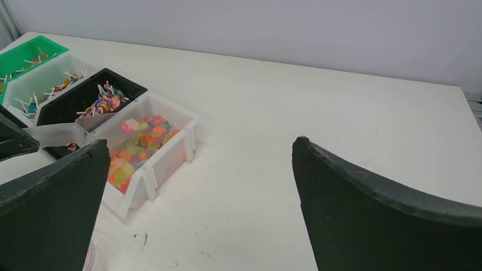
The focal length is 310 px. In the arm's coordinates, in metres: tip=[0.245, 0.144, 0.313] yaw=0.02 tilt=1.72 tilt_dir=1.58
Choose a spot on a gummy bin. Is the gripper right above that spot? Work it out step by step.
Gummy bin: at (151, 105)
Where the gripper would land: below the image
Offset right in the image: about -0.103 m
Offset up in the image: about 0.309 m
Image right, in the arm's axes = (cos(yaw), sin(yaw)) = (cos(0.02), sin(0.02)) = (1.000, 0.020)
Image up, in the arm's axes = (-sin(yaw), cos(yaw)) = (-0.020, 1.000)
Move = offset right * image right + offset up * image up = -0.103 * (1.000, 0.020) + 0.309 * (-0.020, 1.000) = (-0.109, 0.307) m
Target = tip + move = (0.245, 0.144) + (-0.109, 0.307) = (0.136, 0.451) m
Length of the move = sqrt((-0.109)^2 + 0.307^2) = 0.326 m
Lined up (within 0.02 m)? 0.326 >= 0.02, so no
